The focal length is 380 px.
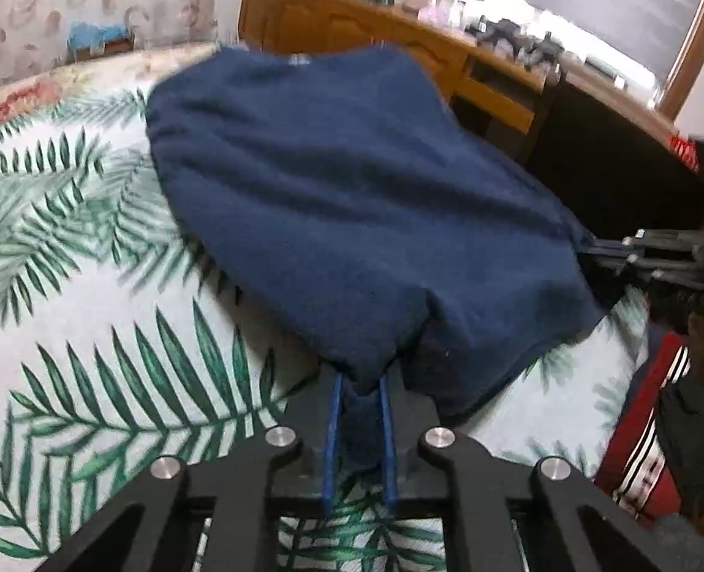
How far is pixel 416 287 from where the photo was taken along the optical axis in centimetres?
13.9

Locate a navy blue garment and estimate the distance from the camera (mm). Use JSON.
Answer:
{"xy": [355, 202], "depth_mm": 198}

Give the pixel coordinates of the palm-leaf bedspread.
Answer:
(37, 324)

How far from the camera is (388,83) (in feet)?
0.906

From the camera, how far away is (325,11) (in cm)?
135.1

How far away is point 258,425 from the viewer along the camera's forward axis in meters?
0.138

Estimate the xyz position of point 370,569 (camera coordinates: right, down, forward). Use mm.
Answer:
(6, 104, 109)

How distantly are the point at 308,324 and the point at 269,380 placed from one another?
3.4cm

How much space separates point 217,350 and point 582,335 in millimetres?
216

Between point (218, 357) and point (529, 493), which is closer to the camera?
point (529, 493)

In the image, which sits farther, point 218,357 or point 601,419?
point 601,419

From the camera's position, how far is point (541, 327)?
0.186m

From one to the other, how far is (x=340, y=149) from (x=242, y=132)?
0.200 feet

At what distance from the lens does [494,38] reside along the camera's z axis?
1.075 meters

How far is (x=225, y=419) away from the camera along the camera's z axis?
13.7cm

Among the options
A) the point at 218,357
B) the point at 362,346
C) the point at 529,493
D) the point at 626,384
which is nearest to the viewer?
the point at 529,493

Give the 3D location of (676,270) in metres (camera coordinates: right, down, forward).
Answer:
(0.211, -0.006, 0.178)

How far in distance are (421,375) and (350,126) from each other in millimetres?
163

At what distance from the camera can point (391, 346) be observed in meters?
0.125
